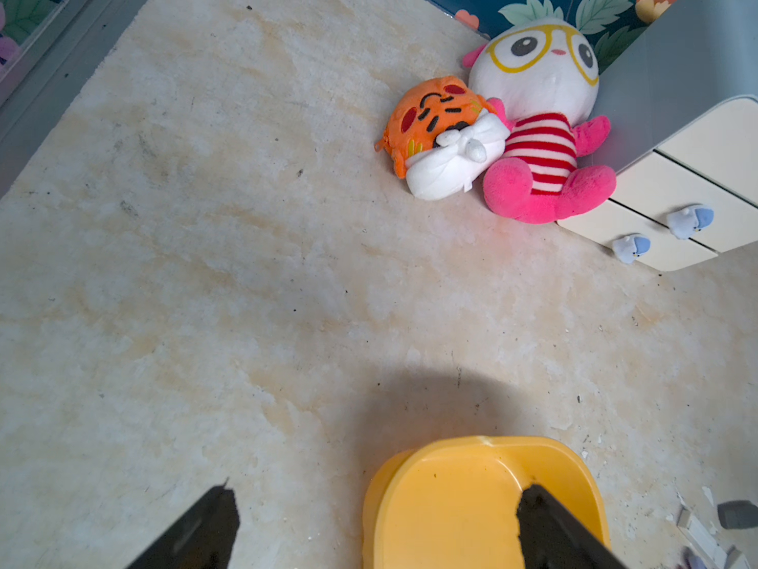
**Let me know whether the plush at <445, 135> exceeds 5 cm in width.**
Yes.

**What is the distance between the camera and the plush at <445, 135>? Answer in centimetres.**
27.5

